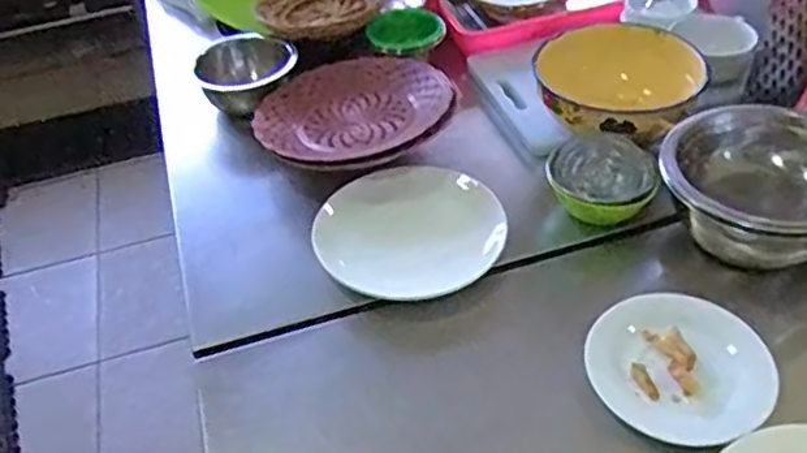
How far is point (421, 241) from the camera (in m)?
0.774
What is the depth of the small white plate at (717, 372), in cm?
65.3
